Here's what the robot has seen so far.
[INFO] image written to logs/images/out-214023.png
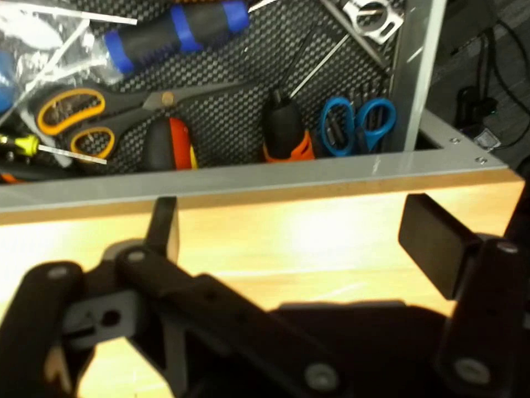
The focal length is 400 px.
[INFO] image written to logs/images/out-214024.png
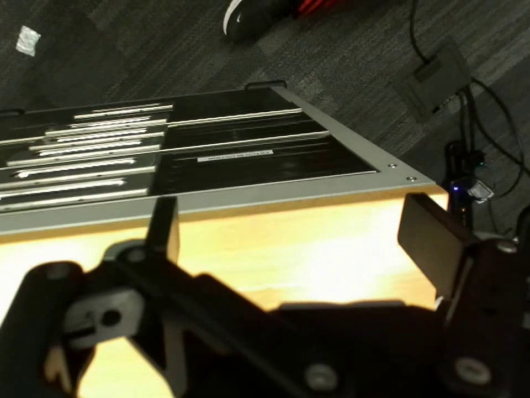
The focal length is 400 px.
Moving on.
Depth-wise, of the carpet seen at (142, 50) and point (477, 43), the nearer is the carpet seen at (142, 50).
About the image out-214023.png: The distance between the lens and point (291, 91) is 16.7 in.
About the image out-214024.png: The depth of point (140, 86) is 44.8 in.
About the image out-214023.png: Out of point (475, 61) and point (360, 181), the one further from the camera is point (475, 61).
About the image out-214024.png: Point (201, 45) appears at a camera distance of 44.1 in.
